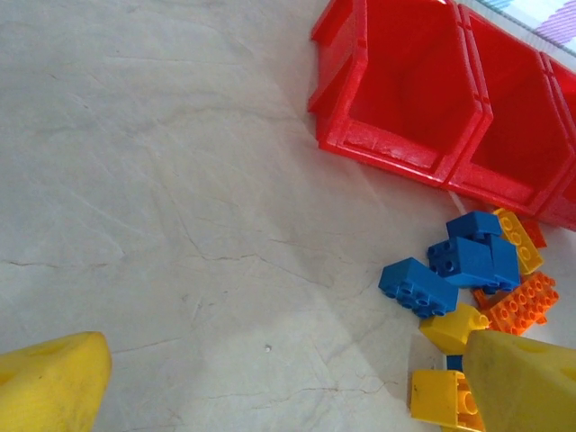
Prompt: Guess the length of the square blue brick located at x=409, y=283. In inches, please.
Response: 2.2 in

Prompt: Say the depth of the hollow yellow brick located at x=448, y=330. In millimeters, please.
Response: 260 mm

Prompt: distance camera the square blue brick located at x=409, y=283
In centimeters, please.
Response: 25.0 cm

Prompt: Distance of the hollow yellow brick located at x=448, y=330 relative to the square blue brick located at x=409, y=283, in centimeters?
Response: 5.1 cm

